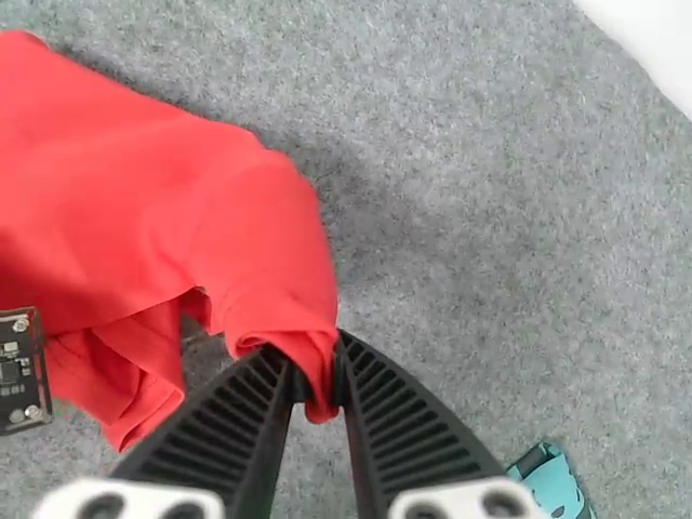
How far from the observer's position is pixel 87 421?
0.253 metres

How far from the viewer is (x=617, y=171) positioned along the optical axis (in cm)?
33.4

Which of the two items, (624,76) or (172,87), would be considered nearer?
(172,87)

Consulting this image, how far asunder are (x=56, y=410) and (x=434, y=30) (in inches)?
11.70

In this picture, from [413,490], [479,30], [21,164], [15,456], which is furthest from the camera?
[479,30]

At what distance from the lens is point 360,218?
28.8 cm

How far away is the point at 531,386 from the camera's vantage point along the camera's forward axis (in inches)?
12.72

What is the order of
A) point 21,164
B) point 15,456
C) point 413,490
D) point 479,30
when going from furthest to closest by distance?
point 479,30
point 15,456
point 21,164
point 413,490

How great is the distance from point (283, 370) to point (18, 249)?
0.159 metres

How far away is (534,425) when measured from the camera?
32.5cm

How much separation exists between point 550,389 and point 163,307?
250 mm

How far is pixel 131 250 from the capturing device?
21.1 centimetres

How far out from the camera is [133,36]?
25.2cm

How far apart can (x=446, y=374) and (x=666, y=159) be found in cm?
21.9

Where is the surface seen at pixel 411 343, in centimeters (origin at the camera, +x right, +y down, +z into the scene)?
(3.4, 5.1, 30.0)

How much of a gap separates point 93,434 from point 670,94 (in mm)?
419

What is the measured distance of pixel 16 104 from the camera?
203 millimetres

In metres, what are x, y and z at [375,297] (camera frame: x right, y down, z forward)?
(0.011, 0.023, 0.293)

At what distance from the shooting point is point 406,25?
0.290 meters

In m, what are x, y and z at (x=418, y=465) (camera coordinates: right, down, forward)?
(0.011, 0.036, 0.085)

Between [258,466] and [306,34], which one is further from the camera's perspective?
[306,34]

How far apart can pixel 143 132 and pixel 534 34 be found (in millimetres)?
247

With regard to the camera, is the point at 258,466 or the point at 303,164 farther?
the point at 303,164
